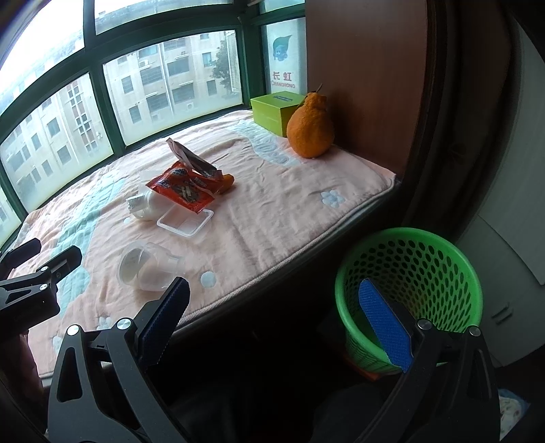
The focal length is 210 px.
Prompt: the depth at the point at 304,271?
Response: Depth: 29.3 centimeters.

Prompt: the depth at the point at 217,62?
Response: Depth: 67.7 centimeters.

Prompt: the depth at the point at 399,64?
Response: Depth: 24.1 centimeters.

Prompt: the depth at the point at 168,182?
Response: Depth: 31.7 centimeters.

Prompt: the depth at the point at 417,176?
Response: Depth: 38.1 centimeters.

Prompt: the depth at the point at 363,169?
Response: Depth: 38.7 centimeters.

